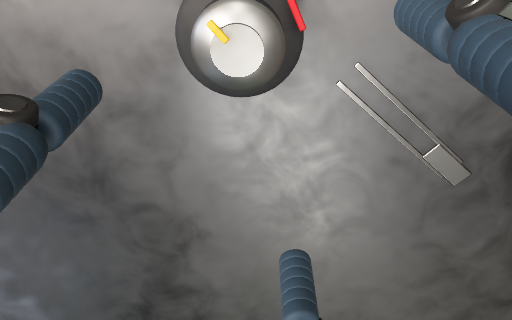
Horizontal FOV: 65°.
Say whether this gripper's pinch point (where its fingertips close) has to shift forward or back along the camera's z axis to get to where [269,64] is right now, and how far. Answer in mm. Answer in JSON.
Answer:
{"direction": "forward", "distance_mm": 159}

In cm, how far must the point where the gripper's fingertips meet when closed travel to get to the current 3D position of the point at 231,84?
17.9

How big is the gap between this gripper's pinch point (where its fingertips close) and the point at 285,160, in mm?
281

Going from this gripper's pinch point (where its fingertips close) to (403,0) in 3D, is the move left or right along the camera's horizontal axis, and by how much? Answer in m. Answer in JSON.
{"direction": "right", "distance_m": 0.046}

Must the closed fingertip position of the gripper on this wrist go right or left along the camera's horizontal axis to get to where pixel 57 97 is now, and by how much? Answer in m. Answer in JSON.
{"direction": "left", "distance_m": 0.066}

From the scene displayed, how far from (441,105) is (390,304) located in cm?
30.4

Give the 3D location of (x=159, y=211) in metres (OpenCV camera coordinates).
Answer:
(-0.116, 0.062, 0.486)

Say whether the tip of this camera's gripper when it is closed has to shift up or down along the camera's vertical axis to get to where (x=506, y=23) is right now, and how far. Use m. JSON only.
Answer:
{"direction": "up", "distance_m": 0.019}

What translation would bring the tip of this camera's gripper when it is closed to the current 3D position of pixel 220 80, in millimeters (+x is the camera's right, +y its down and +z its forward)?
(-32, -55, 167)

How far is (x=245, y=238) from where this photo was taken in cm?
50.7

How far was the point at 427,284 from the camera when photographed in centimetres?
54.7

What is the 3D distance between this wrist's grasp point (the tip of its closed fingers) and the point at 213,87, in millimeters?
214

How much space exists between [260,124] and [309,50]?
9.0 centimetres

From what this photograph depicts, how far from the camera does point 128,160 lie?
448 mm

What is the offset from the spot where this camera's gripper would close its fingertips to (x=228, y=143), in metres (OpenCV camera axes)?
(-0.032, -0.007, 0.269)

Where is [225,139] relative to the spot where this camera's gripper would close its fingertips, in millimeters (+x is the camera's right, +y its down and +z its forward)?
(-35, -12, 266)

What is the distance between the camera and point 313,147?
0.437 m

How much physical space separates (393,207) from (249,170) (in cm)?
17.7

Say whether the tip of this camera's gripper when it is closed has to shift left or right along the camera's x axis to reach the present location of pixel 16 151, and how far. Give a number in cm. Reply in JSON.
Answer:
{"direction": "left", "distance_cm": 6.5}

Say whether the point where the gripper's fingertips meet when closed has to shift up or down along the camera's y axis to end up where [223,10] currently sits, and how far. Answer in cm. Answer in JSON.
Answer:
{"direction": "up", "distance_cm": 10.2}
